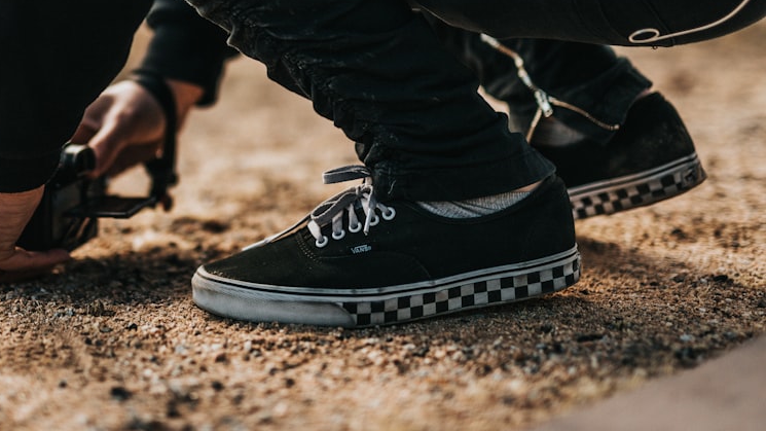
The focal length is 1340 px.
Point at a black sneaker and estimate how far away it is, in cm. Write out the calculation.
Position in the image: (395, 261)
Opposite edges: (191, 283), (574, 240)
Apparent size = √((574 - 191)² + (283 - 240)²) = 385 px
Real size ≈ 28.0 cm
Distance from the camera = focal length × real size / apparent size = 1340 × 28.0 / 385 = 97.5 cm
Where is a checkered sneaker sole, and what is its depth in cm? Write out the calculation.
Position in the image: (387, 297)
Opposite edges: (202, 307), (578, 279)
Apparent size = √((578 - 202)² + (307 - 279)²) = 377 px
Real size ≈ 27.4 cm
Distance from the camera = focal length × real size / apparent size = 1340 × 27.4 / 377 = 97.4 cm
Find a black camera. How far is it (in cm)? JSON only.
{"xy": [77, 200], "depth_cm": 113.8}
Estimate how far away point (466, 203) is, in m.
0.975
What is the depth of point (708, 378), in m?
0.844
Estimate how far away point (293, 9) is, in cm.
94.9
